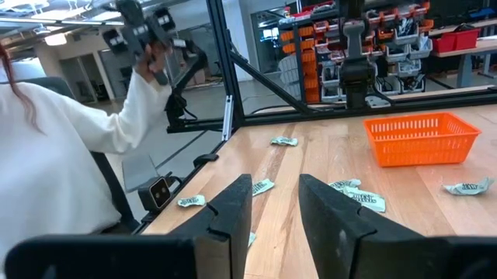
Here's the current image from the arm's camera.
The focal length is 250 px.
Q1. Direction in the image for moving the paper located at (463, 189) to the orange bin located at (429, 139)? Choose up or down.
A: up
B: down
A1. A: up

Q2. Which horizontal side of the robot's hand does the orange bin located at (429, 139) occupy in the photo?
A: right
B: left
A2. A: right

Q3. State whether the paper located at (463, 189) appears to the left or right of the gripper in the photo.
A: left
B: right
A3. B: right

